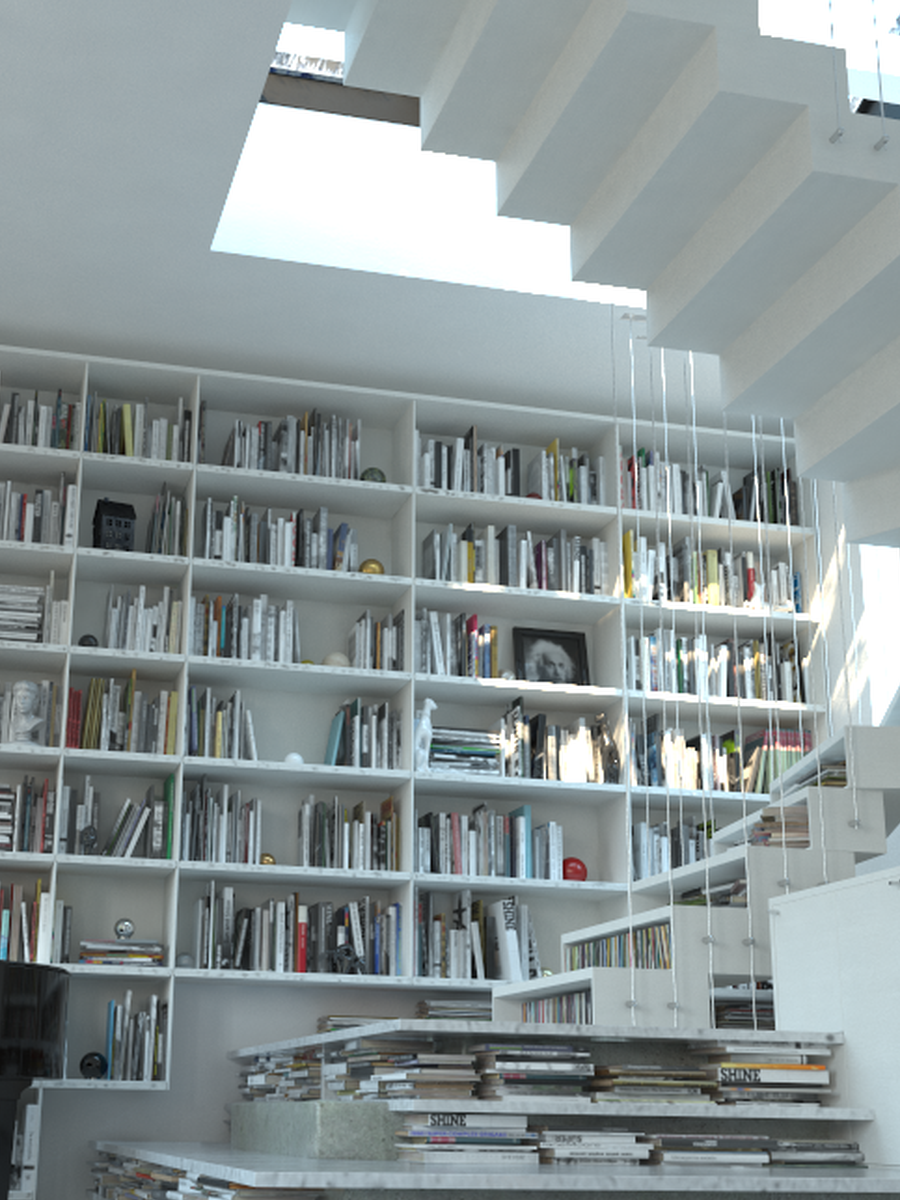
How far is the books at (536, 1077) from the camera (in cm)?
389.3
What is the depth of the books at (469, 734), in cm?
628.5
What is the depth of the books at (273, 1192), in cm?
319.8
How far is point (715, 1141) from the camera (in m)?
3.802
